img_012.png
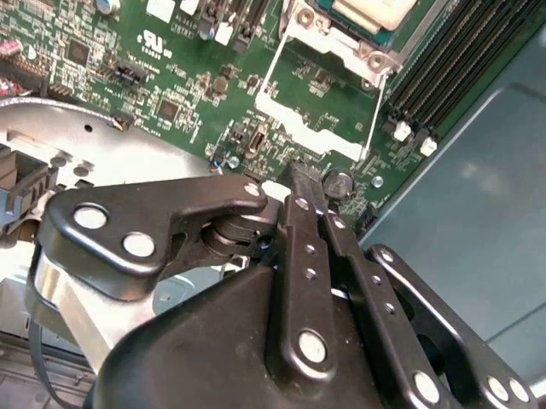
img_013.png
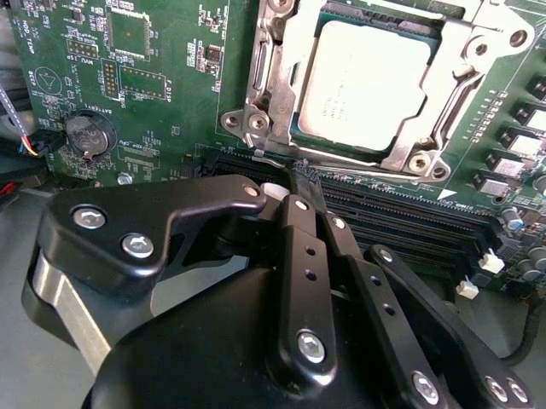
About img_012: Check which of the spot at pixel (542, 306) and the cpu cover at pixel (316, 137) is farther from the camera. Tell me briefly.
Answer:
The cpu cover at pixel (316, 137) is the more distant one.
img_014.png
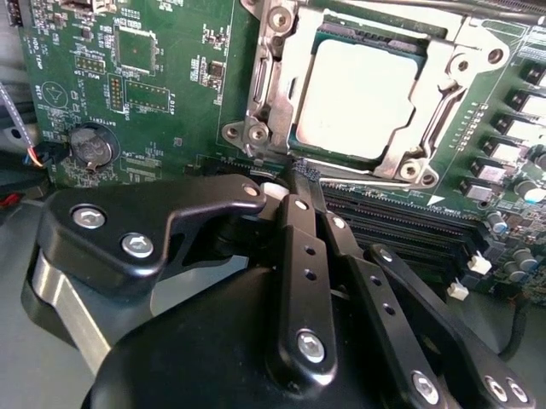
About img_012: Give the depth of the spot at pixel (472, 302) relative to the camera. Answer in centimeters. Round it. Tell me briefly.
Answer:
15 centimeters, roughly.
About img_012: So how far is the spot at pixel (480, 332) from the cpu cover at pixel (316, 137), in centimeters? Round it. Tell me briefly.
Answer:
They're about 14 centimeters apart.
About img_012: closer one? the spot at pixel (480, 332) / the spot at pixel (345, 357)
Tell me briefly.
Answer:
The spot at pixel (345, 357), it seems.
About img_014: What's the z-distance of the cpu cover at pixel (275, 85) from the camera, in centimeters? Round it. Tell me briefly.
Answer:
I'd say 14 centimeters.
